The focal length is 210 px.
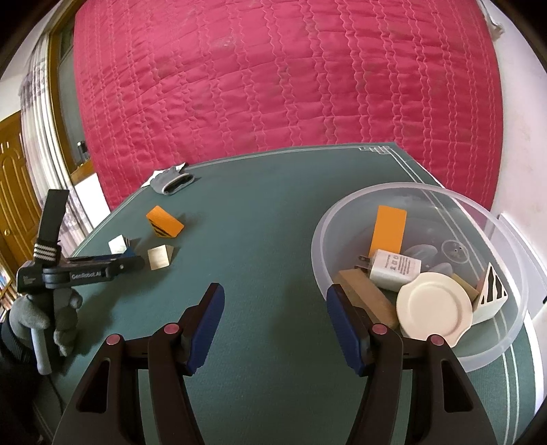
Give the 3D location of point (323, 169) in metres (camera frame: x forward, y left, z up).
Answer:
(0.385, -0.096, 0.119)

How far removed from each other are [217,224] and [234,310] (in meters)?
0.156

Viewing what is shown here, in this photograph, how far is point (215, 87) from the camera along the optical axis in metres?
0.486

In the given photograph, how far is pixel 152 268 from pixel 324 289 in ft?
0.716

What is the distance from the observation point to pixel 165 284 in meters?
0.216

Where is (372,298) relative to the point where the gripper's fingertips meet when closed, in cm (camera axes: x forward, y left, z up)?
(0.6, -7.0, -1.1)

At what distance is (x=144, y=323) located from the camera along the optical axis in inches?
6.84

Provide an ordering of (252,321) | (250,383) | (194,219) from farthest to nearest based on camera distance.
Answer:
(194,219) → (252,321) → (250,383)

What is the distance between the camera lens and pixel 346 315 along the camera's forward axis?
84 mm

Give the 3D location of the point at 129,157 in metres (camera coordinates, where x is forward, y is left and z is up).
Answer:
(0.646, 0.563, 0.291)

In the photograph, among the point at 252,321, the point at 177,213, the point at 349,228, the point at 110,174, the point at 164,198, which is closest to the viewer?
the point at 252,321

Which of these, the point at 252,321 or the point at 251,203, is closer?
the point at 252,321

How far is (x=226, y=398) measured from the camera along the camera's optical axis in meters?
0.112

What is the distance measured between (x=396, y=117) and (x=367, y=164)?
0.801 ft

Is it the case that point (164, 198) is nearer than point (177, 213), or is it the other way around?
point (177, 213)

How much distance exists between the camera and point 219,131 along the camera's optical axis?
562 millimetres

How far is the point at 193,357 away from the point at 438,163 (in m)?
0.717

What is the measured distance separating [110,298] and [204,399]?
195 millimetres

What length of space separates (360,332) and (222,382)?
0.113m

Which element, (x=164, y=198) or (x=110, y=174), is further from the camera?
(x=110, y=174)

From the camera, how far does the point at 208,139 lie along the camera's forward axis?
579 mm

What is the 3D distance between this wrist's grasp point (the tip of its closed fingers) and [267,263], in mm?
88

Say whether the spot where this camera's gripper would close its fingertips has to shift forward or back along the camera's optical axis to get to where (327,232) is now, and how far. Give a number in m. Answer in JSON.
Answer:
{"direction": "forward", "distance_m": 0.058}

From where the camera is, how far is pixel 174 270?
0.233m

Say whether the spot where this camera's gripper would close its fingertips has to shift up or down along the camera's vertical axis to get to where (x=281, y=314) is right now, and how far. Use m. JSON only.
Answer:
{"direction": "down", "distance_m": 0.031}

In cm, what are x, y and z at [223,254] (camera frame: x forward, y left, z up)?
(24.2, 6.0, -2.6)

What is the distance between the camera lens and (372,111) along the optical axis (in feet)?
1.492
